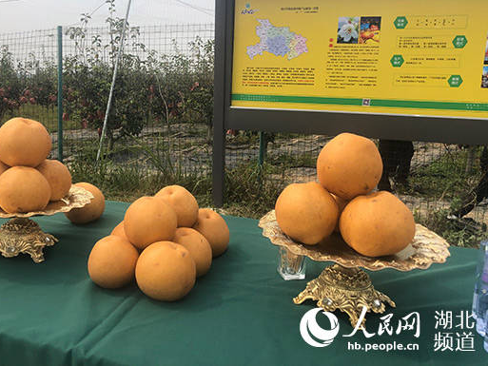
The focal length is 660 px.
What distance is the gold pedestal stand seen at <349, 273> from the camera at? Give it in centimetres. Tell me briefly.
Maybe 102.4 cm.
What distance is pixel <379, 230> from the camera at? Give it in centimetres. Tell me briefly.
Maybe 93.1 cm.
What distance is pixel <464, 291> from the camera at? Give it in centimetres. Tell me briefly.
Maybe 109.7 cm.
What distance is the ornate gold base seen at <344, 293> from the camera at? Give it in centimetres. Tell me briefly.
Maybe 100.7 cm.
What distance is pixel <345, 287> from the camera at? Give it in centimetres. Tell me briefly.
Maybe 101.5 cm.
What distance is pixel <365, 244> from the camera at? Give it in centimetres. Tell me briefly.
Maybe 94.6 cm.
